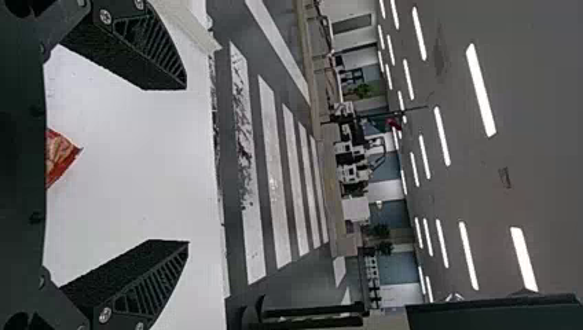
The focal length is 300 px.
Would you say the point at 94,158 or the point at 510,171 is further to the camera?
the point at 510,171

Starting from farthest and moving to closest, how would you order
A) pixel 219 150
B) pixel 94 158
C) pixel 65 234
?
1. pixel 219 150
2. pixel 94 158
3. pixel 65 234

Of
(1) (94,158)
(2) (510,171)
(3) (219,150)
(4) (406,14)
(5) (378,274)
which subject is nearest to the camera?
(1) (94,158)

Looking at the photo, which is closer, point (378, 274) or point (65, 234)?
point (65, 234)

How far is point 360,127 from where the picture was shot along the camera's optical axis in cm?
1031.7

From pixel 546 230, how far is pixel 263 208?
9.302ft

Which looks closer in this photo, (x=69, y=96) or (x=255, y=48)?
(x=69, y=96)

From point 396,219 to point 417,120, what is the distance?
281.15 inches

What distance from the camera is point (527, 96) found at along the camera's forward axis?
9.523 ft

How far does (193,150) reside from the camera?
63.7 cm

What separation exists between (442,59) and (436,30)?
21.84 inches

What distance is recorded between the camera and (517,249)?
354.5 cm

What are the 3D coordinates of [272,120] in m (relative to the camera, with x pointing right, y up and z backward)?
(-0.299, 0.557, -3.840)

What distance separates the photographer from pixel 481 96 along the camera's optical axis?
3874 millimetres

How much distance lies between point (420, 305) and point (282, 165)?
2715 millimetres

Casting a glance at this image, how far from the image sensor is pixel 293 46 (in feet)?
20.128

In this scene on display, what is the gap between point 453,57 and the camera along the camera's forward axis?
4862mm

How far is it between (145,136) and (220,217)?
1771 millimetres

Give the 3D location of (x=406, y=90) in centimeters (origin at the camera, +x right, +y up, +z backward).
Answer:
(354.5, 237.6, -959.6)

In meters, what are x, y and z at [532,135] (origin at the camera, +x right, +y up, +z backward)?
(2.335, 0.279, -2.921)

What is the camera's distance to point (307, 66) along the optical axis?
702.3cm

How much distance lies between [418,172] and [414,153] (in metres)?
0.708

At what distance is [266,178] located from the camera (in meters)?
3.252
